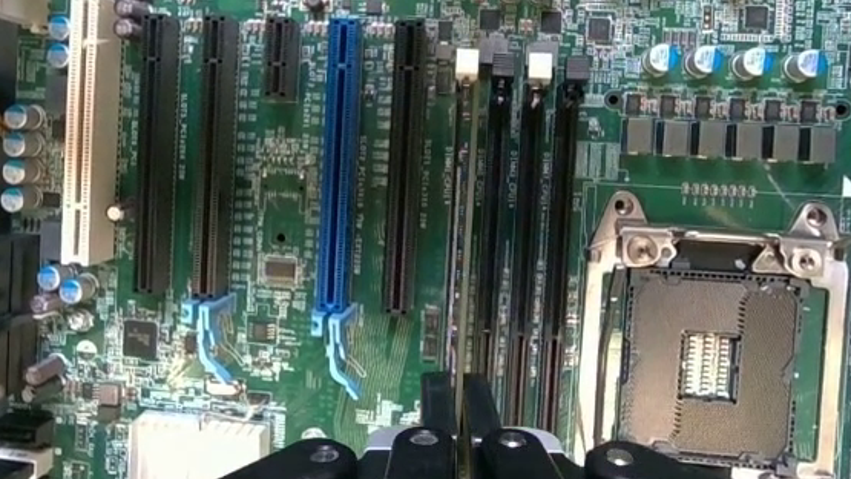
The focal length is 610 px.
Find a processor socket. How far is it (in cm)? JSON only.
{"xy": [707, 356], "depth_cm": 18.3}
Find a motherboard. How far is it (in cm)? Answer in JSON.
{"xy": [285, 234], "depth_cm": 19.7}
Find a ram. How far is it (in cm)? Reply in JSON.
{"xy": [457, 249], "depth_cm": 19.0}
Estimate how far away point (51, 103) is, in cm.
20.1
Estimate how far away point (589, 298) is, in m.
0.186
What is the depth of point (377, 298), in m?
0.194
